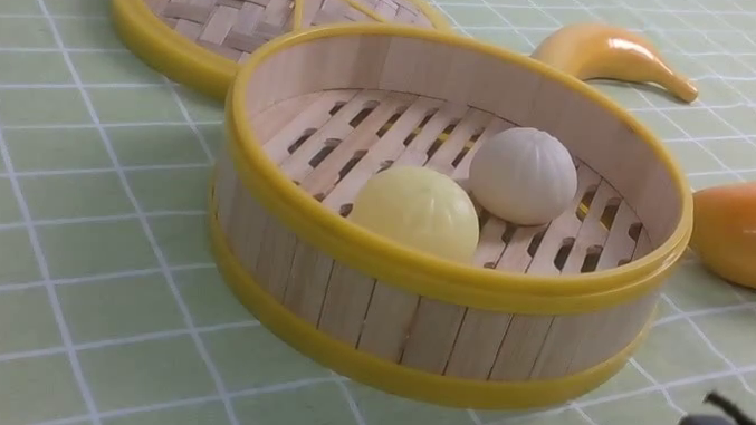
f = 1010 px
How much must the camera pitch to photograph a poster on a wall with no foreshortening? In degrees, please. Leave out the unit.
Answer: 33
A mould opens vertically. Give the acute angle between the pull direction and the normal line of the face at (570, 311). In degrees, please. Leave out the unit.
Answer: 88
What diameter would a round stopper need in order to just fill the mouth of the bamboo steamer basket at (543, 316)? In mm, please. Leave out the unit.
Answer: 212
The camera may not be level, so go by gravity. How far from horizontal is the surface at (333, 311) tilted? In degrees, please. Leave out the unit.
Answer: 90
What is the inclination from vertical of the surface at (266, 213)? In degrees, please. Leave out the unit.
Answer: 2
